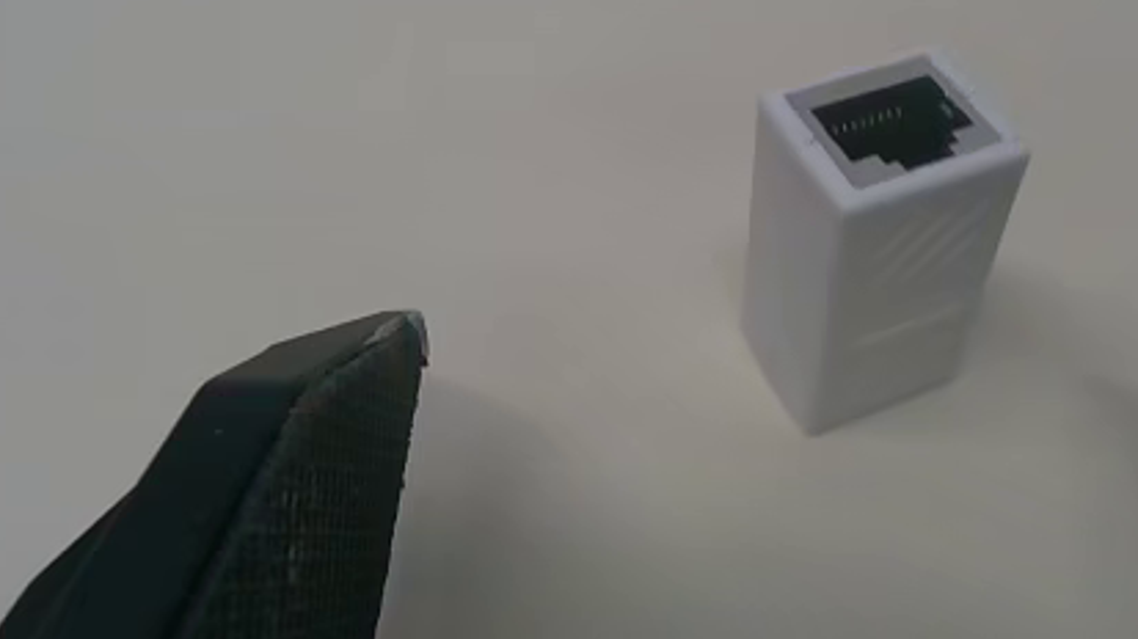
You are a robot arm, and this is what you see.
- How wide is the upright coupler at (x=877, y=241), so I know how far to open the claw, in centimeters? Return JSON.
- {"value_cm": 2.6}
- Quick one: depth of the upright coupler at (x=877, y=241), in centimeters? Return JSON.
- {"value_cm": 9.9}
